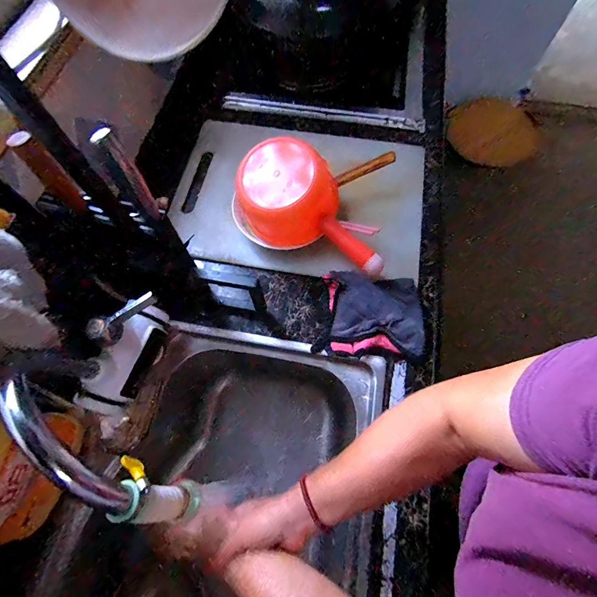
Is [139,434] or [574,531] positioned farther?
[139,434]

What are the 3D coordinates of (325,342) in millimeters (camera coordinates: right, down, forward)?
(44, 72, 540)

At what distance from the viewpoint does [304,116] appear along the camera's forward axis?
74.1 cm

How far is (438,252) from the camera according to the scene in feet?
1.882

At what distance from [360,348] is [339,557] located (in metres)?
0.278

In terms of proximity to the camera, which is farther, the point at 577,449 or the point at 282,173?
the point at 282,173

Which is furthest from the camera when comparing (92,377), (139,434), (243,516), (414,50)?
(414,50)

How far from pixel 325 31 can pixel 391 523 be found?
33.86 inches

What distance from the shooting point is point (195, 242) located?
0.611m

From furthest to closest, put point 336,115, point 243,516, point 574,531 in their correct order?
point 336,115
point 243,516
point 574,531

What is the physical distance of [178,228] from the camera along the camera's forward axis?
2.052 ft

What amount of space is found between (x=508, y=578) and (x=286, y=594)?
199mm

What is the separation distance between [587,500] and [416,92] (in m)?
0.741

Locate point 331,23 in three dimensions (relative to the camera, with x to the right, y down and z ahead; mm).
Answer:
(63, -529, 631)

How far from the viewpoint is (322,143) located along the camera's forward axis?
28.17 inches

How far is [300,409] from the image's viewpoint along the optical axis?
26.91 inches

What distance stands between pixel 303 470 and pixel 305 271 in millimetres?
380

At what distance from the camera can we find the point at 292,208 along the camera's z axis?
0.513 metres

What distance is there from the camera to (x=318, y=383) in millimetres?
704

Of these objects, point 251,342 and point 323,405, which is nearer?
point 251,342

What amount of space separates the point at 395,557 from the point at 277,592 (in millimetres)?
203

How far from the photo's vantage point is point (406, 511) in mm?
459

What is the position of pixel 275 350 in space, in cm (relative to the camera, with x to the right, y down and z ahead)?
(-3.7, 8.7, 54.6)
